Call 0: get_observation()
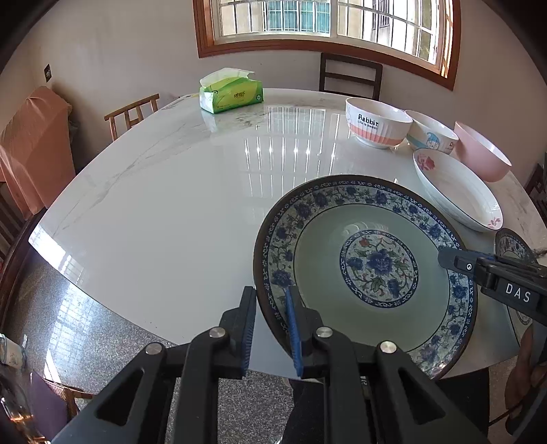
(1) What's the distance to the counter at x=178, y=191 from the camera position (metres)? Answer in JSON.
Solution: {"value_m": 0.229}
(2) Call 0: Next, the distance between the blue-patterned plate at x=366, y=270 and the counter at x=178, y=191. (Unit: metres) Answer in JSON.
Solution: {"value_m": 0.216}
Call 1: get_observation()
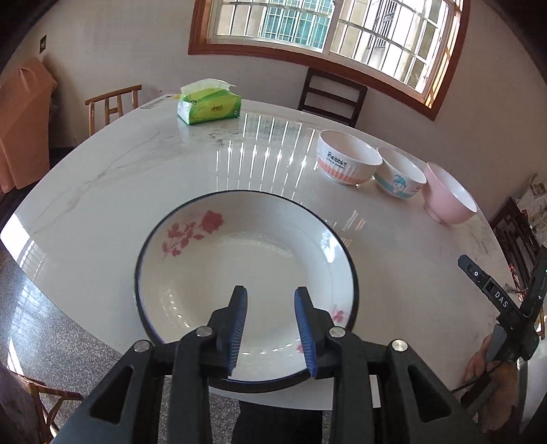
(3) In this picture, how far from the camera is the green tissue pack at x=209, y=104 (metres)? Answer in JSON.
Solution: {"value_m": 0.381}
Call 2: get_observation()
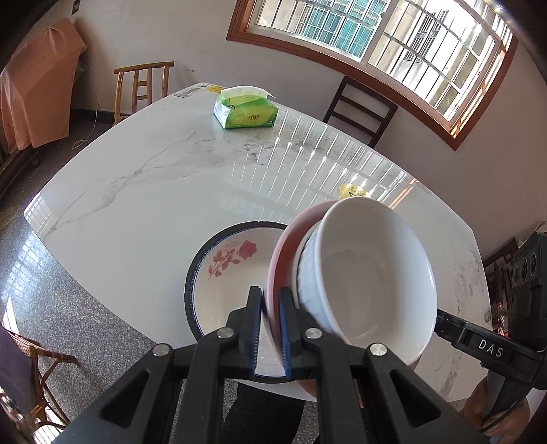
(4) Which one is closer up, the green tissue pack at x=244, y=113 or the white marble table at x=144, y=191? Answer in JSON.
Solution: {"value": "white marble table"}
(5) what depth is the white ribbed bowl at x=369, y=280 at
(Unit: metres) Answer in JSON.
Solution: {"value_m": 0.152}
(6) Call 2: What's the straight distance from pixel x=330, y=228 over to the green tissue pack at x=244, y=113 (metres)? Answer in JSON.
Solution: {"value_m": 0.403}
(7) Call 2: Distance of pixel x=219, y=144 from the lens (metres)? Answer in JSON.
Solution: {"value_m": 0.399}
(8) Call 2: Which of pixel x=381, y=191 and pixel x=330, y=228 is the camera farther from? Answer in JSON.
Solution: {"value": "pixel x=381, y=191"}
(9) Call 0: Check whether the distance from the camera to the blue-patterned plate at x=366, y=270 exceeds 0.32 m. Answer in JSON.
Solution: {"value": false}
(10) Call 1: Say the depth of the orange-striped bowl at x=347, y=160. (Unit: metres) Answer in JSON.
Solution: {"value_m": 0.277}
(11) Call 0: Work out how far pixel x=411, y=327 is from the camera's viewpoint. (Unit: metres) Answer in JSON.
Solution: {"value_m": 0.120}
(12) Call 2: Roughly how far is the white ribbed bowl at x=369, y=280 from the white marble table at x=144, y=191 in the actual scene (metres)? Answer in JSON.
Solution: {"value_m": 0.332}
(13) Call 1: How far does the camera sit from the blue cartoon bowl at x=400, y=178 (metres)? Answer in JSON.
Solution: {"value_m": 0.294}
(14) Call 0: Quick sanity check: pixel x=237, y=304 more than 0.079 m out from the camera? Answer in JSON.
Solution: {"value": true}
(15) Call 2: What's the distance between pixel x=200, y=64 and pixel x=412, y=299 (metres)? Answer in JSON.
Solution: {"value_m": 1.467}
